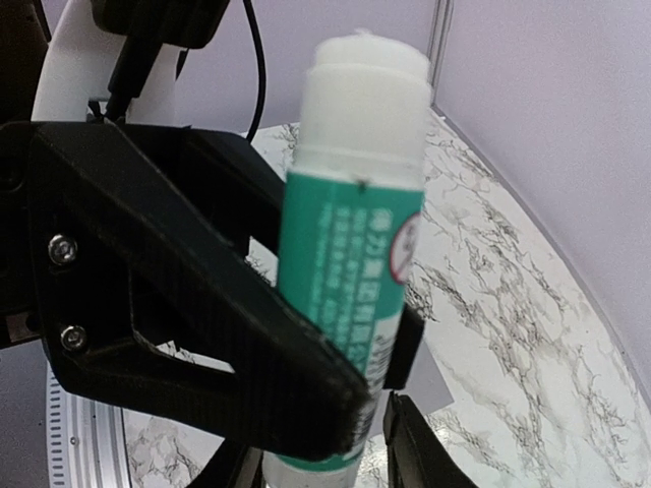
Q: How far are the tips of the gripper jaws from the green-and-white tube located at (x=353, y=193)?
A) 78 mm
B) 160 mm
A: A
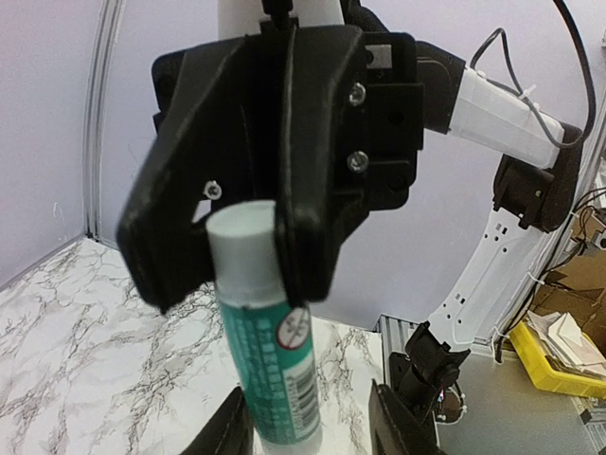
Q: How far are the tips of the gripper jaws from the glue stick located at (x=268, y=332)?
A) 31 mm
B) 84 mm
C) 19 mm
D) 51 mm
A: D
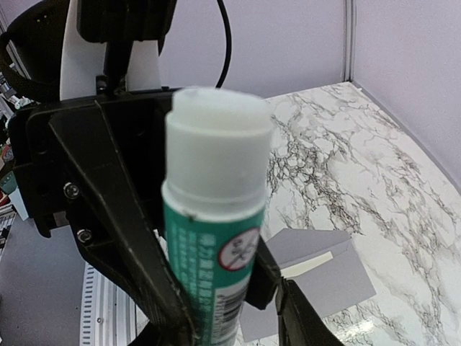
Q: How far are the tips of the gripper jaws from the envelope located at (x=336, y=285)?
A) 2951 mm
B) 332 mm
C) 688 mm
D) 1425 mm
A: B
